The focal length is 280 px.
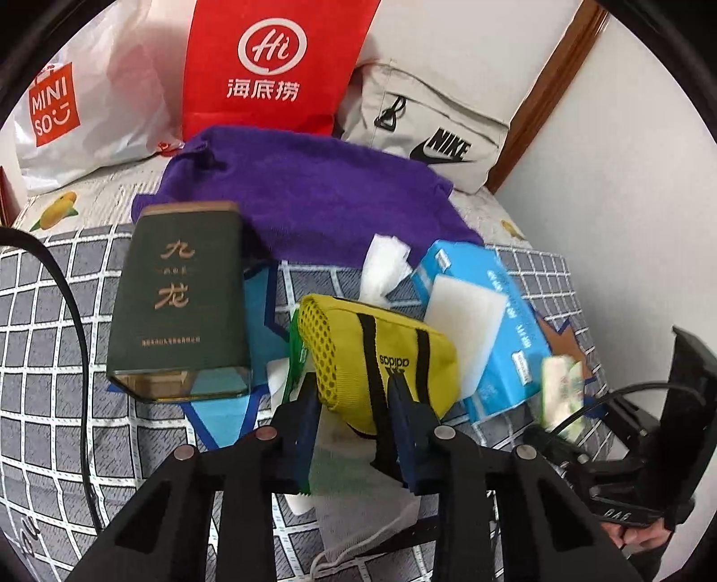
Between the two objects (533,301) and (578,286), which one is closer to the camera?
(533,301)

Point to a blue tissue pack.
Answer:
(512, 305)

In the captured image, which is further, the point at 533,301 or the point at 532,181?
the point at 532,181

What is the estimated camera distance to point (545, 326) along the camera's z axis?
13.01 inches

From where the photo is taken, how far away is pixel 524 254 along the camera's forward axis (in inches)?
14.97

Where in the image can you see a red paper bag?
(274, 63)

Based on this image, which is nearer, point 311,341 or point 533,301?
point 311,341

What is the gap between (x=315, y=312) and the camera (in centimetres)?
12.9

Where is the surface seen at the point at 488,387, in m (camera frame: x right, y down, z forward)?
(0.102, 0.058, 0.186)

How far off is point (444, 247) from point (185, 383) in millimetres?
222

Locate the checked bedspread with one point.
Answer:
(54, 340)

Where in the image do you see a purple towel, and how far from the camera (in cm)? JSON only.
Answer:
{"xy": [314, 193], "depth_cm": 29.4}

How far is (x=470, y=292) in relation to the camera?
0.175 meters

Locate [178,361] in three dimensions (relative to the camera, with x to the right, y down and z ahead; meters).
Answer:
(-0.079, 0.023, 0.105)

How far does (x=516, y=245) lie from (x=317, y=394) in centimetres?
46.7

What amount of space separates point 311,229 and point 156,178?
226mm

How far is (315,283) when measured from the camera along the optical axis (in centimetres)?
23.1

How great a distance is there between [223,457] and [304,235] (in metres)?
0.179

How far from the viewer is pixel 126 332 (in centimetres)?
10.0

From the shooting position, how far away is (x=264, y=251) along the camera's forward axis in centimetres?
21.4

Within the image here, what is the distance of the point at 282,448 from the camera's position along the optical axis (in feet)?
0.243

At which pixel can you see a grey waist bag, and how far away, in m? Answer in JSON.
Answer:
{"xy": [426, 130], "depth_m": 0.349}

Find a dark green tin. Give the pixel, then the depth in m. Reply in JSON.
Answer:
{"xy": [179, 305], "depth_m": 0.118}
